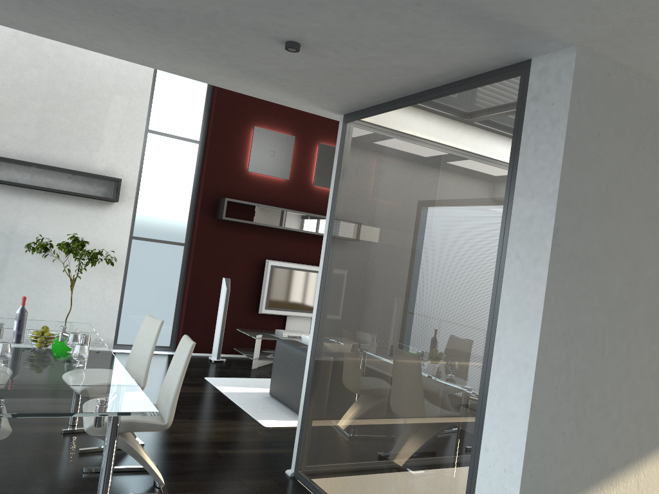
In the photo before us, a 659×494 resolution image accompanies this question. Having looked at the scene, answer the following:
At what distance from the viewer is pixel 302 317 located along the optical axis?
29.3 ft

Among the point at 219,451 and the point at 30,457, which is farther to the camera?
the point at 219,451

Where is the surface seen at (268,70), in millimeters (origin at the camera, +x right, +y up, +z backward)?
(-369, 1073, -3467)

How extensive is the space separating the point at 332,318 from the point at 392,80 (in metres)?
1.67

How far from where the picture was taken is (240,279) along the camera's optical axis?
8.48 metres

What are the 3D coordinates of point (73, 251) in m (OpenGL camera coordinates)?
(-2.97, -0.05, -6.62)

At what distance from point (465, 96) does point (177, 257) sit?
596 centimetres

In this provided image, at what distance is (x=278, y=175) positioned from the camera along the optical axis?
865cm

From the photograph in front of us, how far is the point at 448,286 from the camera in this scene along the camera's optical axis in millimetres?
3034

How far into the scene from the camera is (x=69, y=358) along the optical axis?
147 inches

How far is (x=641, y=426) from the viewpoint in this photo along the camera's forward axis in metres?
2.90

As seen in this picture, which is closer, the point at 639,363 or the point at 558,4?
the point at 558,4

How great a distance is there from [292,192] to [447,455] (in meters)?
6.36

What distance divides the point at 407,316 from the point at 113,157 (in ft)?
18.3

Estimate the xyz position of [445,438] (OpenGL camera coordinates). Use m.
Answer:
(0.59, -0.98, -2.91)

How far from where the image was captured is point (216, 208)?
27.0 ft

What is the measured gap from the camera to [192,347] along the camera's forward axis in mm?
3661

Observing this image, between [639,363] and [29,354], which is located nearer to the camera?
[639,363]

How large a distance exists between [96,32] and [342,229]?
1967 millimetres

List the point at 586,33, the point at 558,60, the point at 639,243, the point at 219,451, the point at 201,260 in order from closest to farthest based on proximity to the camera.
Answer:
the point at 586,33 → the point at 558,60 → the point at 639,243 → the point at 219,451 → the point at 201,260

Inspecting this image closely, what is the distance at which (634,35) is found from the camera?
235cm

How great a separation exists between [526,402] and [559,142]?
1158 millimetres

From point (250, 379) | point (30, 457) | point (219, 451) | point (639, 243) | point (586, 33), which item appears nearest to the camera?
point (586, 33)
